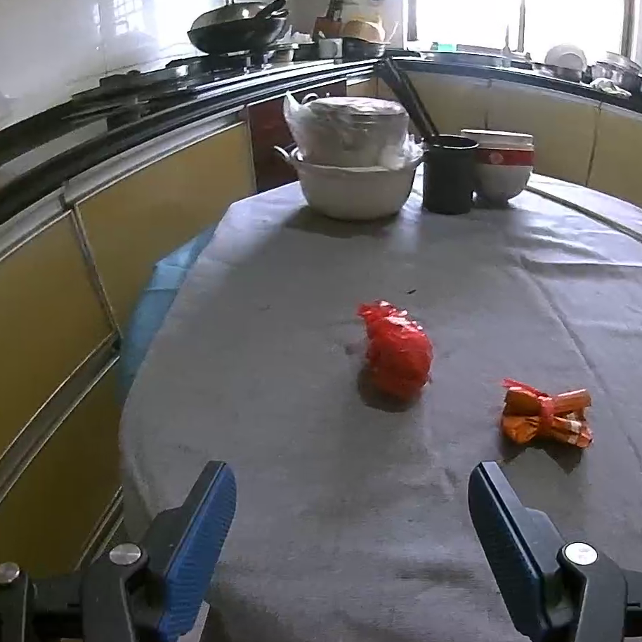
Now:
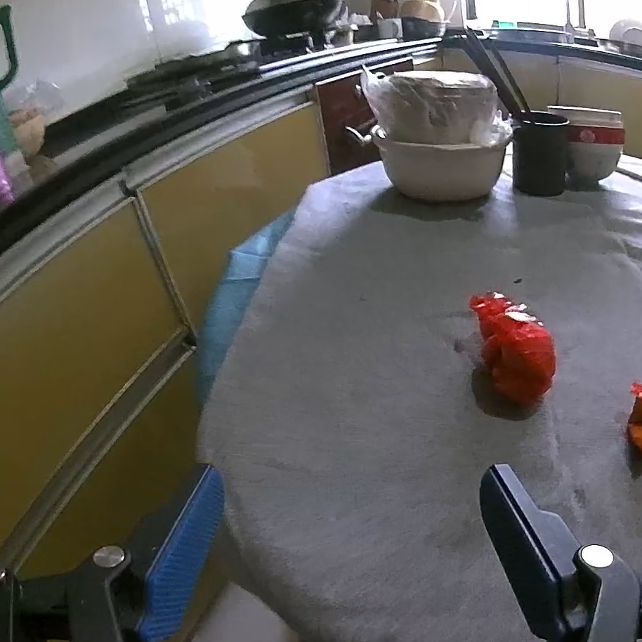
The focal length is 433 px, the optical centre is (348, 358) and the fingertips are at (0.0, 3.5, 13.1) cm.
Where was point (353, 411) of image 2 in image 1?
[249, 404]
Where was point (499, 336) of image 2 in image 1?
[378, 338]
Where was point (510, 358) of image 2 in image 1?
[387, 357]
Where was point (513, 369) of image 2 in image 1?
[389, 367]
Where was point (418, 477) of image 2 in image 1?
[301, 460]
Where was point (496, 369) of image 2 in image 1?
[376, 367]
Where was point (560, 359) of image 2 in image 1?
[439, 359]
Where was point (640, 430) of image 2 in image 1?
[510, 420]
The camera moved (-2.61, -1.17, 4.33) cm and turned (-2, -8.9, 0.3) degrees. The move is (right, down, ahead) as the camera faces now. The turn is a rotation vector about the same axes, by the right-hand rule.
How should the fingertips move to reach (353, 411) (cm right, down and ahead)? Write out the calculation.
In image 1: (249, 404)
Lens distortion: too large to triangulate
Depth ~ 28.2 cm
Right of the camera = (x - centre x) * depth / focal length = (353 - 348) * 28.2 / 433 = 0.3 cm
Down from the camera = (y - centre y) * depth / focal length = (411 - 358) * 28.2 / 433 = 3.5 cm
Offset = (right, down, depth) - fingertips = (0.3, 3.5, 28.2) - (0.0, 3.5, 13.1) = (0.3, 0.0, 15.1) cm
Between the fingers? no
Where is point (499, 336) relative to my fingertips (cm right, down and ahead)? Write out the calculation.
In image 1: (378, 338)
Lens distortion: too large to triangulate
Depth ~ 25.6 cm
Right of the camera ~ 9.3 cm
Down from the camera ~ -1.3 cm
Offset = (right, down, depth) - fingertips = (9.3, -1.3, 25.6) - (0.0, 3.5, 13.1) = (9.3, -4.8, 12.5) cm
Between the fingers? no
